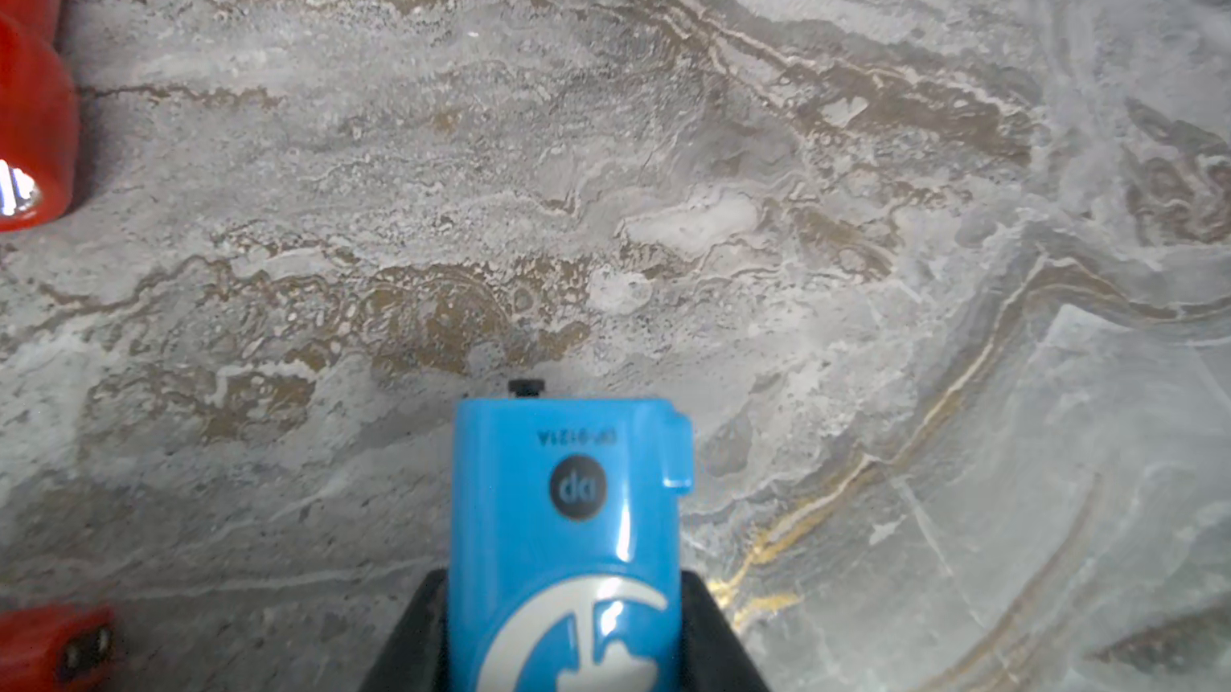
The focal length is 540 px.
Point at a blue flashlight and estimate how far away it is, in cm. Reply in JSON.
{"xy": [564, 479], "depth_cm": 7.2}
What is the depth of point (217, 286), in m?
0.131
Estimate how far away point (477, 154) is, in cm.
14.7
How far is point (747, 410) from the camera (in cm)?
13.9
